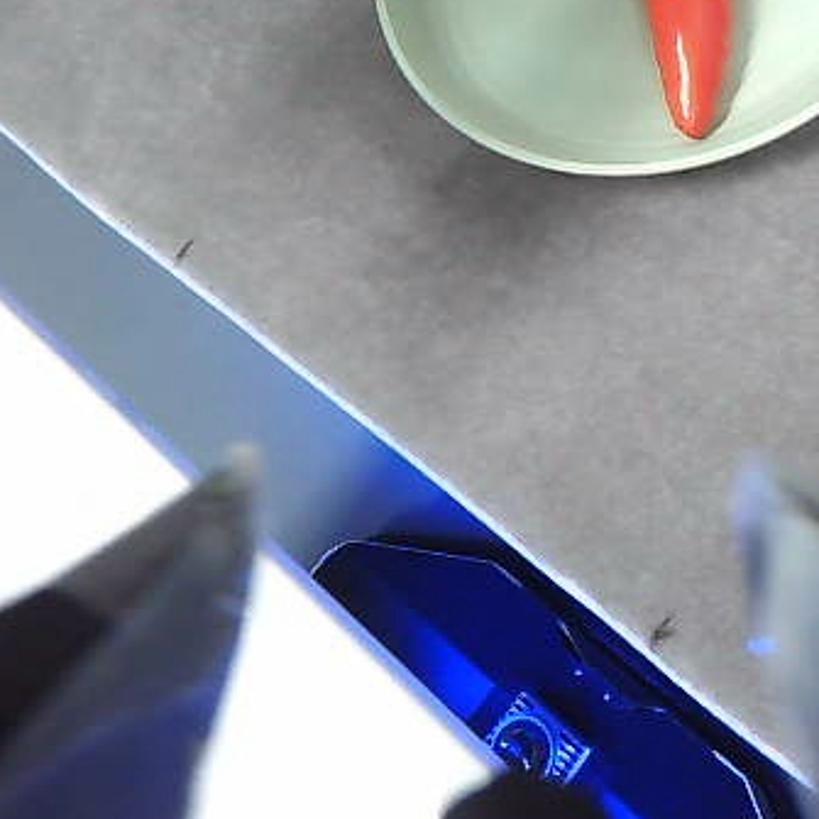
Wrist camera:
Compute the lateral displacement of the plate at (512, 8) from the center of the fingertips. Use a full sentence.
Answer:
The lateral offset of the plate from the gripper fingertips is 0.1 inches right.
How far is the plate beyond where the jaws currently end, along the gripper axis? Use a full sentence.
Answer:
The approach depth from the fingertips to the plate is about 11.6 inches.
